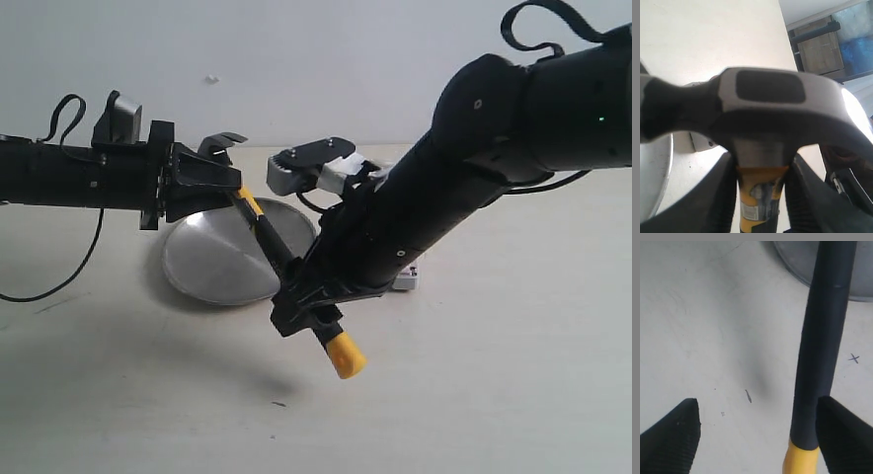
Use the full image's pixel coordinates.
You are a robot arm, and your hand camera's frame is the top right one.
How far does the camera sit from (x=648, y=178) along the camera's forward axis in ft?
0.716

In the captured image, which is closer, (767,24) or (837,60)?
(767,24)

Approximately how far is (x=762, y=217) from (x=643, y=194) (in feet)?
0.471

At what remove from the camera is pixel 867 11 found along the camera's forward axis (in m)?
2.345

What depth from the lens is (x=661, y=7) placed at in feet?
0.984

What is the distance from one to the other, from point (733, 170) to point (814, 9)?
1.675 m

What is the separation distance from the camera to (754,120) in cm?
6.8

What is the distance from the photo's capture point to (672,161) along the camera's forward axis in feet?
0.857

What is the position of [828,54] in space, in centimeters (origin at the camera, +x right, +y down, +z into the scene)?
(78.1, -67.6, 257.6)

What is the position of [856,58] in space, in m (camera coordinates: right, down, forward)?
(1.039, -0.602, 2.452)

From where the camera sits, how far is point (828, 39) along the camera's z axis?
2.552m

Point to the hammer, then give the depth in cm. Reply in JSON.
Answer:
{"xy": [751, 109], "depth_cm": 6.6}

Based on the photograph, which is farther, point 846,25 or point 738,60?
point 846,25

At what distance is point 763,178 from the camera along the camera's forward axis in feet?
0.328

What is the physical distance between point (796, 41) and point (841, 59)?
0.756 m

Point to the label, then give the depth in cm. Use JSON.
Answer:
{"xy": [751, 212], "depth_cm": 11.0}

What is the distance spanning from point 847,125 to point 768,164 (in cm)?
3.5

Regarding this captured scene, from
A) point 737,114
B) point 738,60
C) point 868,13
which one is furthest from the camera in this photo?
point 868,13

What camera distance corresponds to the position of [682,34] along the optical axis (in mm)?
326
